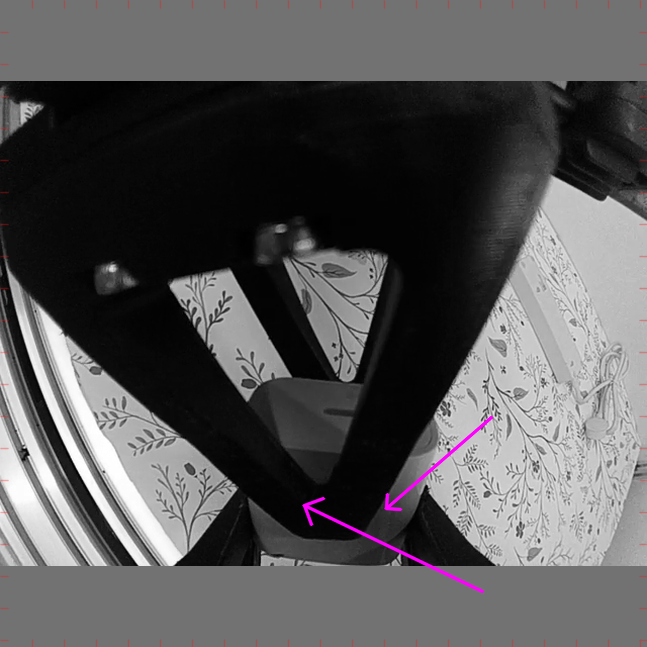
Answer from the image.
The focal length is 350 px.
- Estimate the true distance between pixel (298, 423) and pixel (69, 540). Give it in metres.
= 0.204
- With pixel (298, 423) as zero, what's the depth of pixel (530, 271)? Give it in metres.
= 0.309
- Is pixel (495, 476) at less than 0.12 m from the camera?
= No.
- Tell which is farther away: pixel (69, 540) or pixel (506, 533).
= pixel (506, 533)
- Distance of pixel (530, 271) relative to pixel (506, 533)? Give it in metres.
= 0.309
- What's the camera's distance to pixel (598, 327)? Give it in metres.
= 0.504
